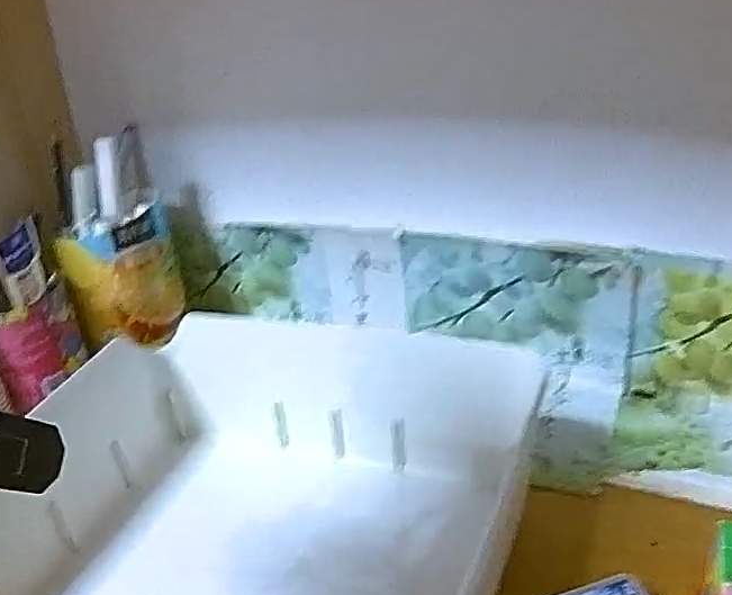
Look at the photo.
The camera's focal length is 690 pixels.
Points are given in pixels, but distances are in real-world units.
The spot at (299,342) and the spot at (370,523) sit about 10 centimeters from each other.
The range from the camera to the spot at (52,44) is 50 centimeters.
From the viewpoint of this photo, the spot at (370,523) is 35 centimeters away.
